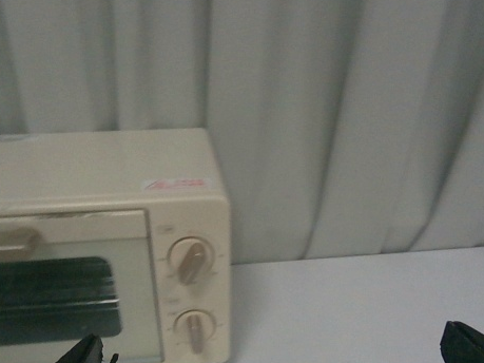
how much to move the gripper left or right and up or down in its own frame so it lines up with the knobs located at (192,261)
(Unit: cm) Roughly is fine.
3 to the left and 11 down
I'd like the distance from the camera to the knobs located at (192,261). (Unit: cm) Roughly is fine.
33
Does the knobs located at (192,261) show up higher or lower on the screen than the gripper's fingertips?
higher
